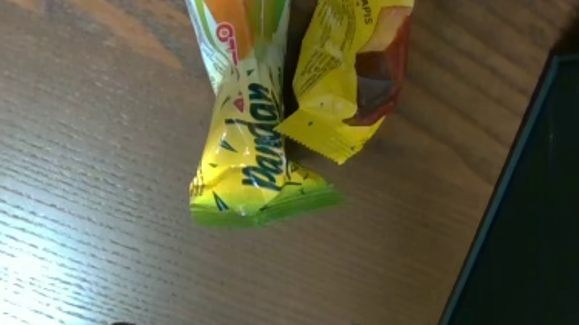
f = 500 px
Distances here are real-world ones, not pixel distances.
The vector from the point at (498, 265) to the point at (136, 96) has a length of 6.9 inches.
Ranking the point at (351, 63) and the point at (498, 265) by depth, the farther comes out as the point at (498, 265).
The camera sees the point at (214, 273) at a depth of 8.7 inches.
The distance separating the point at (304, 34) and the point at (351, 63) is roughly 1.3 inches.
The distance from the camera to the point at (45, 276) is 8.0 inches.
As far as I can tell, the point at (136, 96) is 8.0 inches from the camera.
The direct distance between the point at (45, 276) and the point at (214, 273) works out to 2.9 inches.
